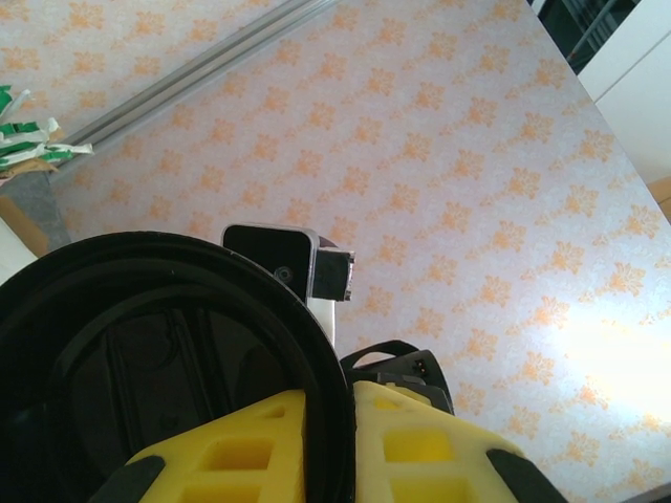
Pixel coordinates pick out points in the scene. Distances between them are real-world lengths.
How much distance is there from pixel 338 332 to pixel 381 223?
0.209 meters

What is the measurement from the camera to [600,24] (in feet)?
8.184

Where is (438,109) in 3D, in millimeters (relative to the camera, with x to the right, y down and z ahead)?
(191, -251, 722)

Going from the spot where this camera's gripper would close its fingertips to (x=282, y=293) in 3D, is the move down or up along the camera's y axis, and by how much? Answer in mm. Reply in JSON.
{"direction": "up", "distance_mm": 26}

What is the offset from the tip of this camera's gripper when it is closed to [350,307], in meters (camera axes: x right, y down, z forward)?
(0.035, 0.064, 0.644)

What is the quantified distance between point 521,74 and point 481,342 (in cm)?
45.8

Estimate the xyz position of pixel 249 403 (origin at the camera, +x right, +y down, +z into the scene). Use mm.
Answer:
(-19, 36, 97)

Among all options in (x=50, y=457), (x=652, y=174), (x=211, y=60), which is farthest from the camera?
(x=652, y=174)

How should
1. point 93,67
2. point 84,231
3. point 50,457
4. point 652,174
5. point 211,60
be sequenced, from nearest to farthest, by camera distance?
1. point 50,457
2. point 93,67
3. point 211,60
4. point 84,231
5. point 652,174

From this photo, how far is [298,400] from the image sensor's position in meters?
0.081

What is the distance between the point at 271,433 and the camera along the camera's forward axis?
70mm

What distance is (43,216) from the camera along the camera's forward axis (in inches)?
28.95

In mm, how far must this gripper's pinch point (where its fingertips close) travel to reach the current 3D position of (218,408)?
28

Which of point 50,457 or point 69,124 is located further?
point 69,124

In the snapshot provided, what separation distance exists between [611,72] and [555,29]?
2.326ft

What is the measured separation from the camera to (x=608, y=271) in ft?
2.148

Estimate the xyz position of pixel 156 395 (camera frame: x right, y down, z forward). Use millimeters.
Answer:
(-43, 35, 101)

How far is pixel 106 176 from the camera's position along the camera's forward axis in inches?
33.16

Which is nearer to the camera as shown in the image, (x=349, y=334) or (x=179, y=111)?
(x=349, y=334)

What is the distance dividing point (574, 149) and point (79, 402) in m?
0.763

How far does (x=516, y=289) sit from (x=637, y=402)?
0.249 m

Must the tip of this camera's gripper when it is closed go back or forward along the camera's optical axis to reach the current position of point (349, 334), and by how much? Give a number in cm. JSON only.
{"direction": "forward", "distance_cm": 64.2}

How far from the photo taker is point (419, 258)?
0.718m

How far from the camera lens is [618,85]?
7.279 feet

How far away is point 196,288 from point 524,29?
2.628 feet

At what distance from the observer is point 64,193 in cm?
86.0

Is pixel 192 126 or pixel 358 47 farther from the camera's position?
pixel 192 126
